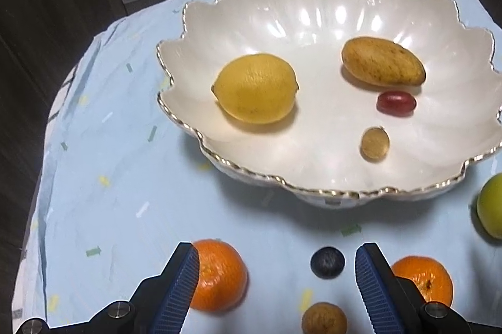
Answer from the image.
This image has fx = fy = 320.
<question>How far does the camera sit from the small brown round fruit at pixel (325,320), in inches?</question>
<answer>6 in.</answer>
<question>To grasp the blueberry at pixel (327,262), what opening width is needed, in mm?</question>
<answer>21 mm.</answer>
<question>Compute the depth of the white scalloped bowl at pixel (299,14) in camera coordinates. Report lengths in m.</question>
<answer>0.30 m.</answer>
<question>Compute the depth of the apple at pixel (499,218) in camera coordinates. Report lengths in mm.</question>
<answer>174 mm.</answer>
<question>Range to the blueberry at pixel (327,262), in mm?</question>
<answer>190 mm.</answer>
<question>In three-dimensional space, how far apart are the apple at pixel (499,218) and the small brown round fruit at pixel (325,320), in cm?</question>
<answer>13 cm.</answer>
